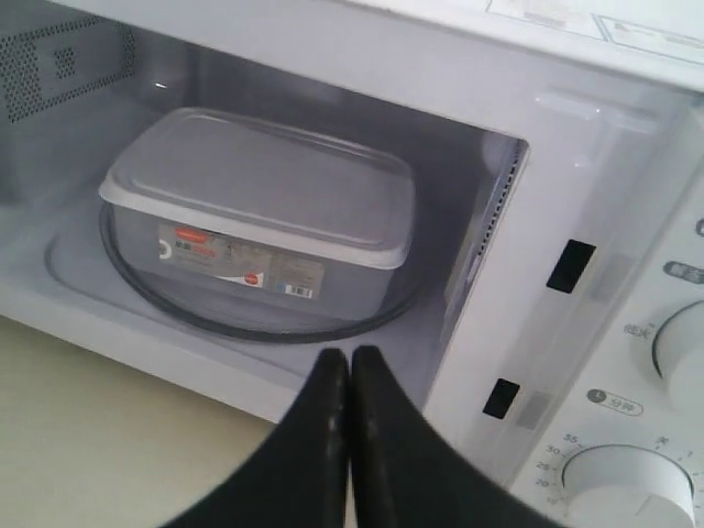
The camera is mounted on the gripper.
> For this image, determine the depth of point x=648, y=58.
189 mm
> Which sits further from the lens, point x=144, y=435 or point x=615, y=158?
point x=144, y=435
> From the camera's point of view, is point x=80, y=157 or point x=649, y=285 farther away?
point x=80, y=157
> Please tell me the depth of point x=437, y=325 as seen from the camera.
356 mm
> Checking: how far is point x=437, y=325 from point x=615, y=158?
190 mm
